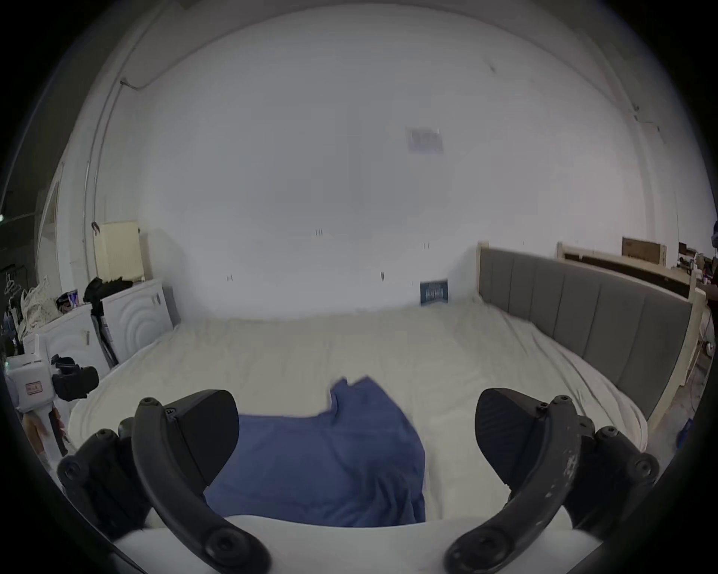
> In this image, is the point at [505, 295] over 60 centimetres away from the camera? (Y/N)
Y
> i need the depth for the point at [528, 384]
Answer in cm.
roughly 42.2 centimetres
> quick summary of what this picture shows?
A wide fisheye view past black gripper jaws of a crumpled blue cloth on a pale sheet-covered surface, with a plain white wall behind.
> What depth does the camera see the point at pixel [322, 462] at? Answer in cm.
roughly 32.8 centimetres
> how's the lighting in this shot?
Dim and a bit flat
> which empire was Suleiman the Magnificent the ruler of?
He ruled the Ottoman Empire.
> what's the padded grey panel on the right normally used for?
It looks like a bed headboard, which you lean against when sitting up in bed.
